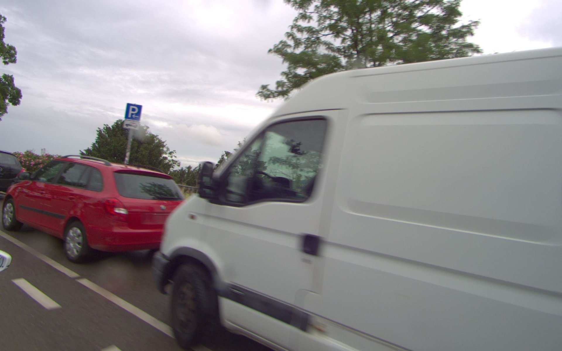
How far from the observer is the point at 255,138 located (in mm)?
2403

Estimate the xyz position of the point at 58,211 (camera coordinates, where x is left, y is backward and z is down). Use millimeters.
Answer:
(3503, -4519, 416)

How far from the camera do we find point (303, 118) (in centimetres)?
218

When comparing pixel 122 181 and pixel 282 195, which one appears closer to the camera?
pixel 282 195

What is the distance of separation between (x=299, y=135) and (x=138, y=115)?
6660 mm

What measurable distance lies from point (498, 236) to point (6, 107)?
28479 mm

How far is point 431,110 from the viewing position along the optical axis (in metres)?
1.76

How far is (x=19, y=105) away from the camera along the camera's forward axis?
2401 cm

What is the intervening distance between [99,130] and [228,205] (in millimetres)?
24043

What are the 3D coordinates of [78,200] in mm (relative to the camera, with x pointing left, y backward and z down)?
(3026, -4277, 244)

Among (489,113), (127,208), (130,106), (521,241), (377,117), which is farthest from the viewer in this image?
(130,106)

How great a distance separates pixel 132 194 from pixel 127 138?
2132 cm

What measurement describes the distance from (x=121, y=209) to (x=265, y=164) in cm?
268

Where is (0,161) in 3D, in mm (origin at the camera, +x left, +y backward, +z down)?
(8654, -8880, -657)

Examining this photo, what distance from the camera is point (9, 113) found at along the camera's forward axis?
68.9 ft

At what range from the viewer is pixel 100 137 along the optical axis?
21.3m

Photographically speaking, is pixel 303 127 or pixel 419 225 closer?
pixel 419 225

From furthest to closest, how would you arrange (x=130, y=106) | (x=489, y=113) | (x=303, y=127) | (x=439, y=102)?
1. (x=130, y=106)
2. (x=303, y=127)
3. (x=439, y=102)
4. (x=489, y=113)

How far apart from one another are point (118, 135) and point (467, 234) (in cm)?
2385

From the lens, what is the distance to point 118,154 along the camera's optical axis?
2113cm

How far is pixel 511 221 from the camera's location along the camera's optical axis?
4.82 feet

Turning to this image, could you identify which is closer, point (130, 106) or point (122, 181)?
point (122, 181)

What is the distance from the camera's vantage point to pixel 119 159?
21658 millimetres
